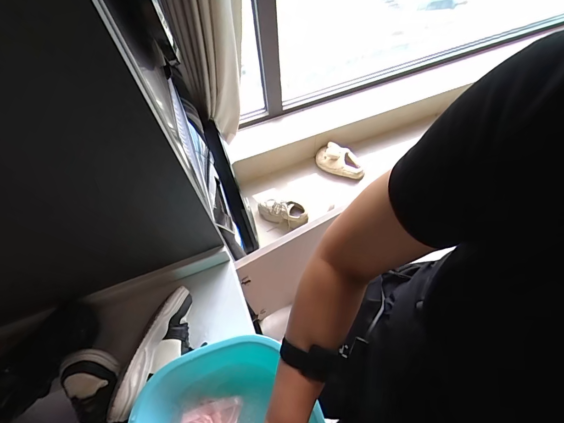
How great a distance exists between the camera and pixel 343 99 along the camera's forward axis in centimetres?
184.0

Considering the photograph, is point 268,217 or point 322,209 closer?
point 268,217

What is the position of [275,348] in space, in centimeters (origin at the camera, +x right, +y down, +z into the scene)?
(-1.0, 21.5, 51.1)

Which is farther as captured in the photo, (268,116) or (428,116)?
(428,116)

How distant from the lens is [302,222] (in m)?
1.527

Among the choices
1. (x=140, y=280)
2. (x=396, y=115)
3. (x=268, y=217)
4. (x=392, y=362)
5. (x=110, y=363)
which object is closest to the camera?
(x=392, y=362)

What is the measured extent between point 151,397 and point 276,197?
4.833 feet

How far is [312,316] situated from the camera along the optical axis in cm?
37.8

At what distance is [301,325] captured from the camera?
1.239 ft

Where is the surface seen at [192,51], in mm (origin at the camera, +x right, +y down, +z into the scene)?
(-247, -443, 903)

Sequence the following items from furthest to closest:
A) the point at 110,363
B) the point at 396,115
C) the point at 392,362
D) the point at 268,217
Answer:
the point at 396,115, the point at 268,217, the point at 110,363, the point at 392,362

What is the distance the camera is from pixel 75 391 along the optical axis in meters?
0.540

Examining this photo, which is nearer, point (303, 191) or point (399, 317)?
point (399, 317)

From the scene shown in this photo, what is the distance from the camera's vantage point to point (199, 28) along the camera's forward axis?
33.05 inches

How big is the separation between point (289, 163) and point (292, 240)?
1077 mm

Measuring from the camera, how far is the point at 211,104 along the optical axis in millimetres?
1079

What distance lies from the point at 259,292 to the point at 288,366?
1.094 metres

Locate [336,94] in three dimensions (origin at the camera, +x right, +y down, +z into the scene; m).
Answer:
(0.300, -0.650, 1.812)

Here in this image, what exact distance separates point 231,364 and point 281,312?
861 mm

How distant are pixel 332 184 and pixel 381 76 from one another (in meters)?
0.646

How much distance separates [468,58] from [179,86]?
67.52 inches

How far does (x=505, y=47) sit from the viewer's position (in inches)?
81.21

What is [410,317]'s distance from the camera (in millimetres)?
422
